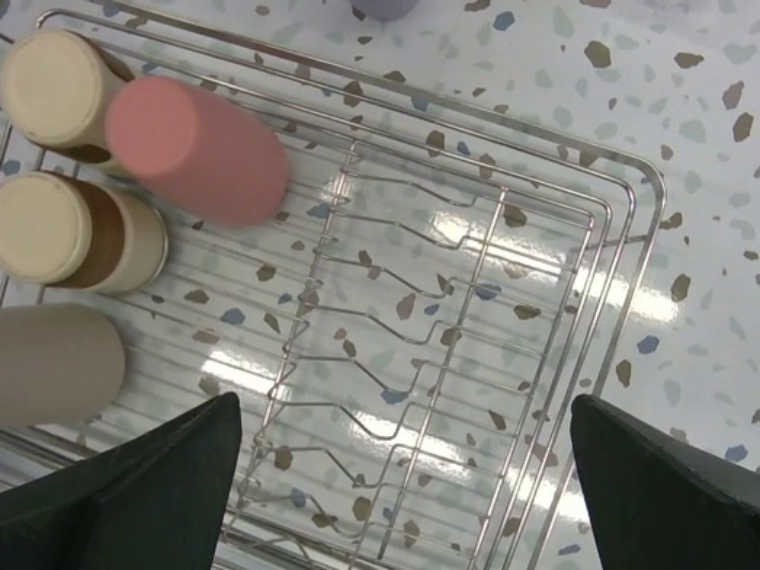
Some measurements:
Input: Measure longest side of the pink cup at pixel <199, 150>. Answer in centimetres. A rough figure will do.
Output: 12 centimetres.
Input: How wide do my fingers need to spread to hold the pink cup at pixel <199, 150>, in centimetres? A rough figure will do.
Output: It measures about 6 centimetres.
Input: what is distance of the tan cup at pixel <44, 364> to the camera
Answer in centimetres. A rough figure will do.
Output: Depth: 34 centimetres.
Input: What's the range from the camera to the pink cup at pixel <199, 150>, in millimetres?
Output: Around 297 millimetres.
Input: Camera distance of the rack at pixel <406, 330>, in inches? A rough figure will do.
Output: The camera is 17 inches from the rack at pixel <406, 330>.
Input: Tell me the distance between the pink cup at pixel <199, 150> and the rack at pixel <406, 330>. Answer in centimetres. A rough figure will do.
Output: Best guess: 19 centimetres.
